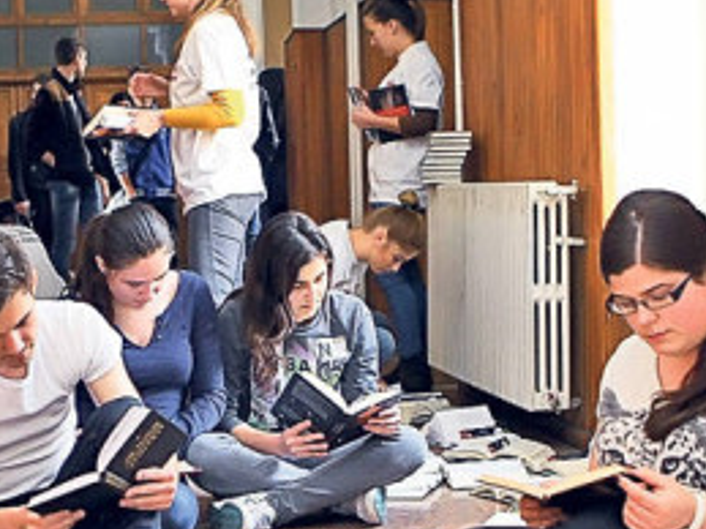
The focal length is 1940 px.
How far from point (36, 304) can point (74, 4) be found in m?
11.9

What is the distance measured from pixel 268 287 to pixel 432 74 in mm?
2640

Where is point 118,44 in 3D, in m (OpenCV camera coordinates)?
(-1.86, -1.74, 15.37)

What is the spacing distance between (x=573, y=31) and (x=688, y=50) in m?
0.42

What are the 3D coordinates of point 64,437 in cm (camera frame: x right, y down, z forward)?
(-58, 35, 385)

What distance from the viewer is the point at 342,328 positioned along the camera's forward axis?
4954 mm

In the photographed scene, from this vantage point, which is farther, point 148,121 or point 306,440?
point 148,121

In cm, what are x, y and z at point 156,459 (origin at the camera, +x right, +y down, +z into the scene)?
(-35, 35, 346)

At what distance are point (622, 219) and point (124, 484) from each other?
3.40ft

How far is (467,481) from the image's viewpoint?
17.6ft

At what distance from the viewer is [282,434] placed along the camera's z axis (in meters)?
4.66

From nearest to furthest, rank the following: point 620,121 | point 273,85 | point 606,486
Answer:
point 606,486 < point 620,121 < point 273,85

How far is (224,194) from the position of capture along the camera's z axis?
18.8 feet

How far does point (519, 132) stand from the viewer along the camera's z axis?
21.5ft

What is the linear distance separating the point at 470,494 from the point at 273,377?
0.69 metres

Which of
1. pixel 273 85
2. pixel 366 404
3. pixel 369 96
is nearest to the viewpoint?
pixel 366 404

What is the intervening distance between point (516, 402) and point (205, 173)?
1275 millimetres

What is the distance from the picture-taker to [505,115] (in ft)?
22.0

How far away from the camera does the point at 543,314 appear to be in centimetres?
604

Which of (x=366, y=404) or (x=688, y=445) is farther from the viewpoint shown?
(x=366, y=404)

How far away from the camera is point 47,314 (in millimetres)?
3771

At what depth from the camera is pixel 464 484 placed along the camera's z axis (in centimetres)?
533

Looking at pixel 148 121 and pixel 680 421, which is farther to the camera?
pixel 148 121
